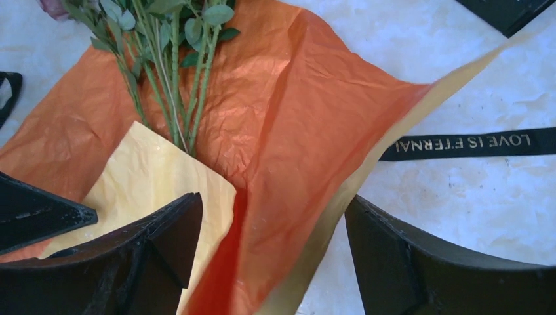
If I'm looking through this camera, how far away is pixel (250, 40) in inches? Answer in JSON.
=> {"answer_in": 13.1}
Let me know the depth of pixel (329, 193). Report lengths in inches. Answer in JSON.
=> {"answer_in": 10.5}
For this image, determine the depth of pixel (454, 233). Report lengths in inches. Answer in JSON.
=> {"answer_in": 9.6}
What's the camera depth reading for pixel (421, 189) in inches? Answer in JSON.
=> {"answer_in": 10.1}
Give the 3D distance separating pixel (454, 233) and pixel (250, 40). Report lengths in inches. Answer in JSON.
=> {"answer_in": 11.4}
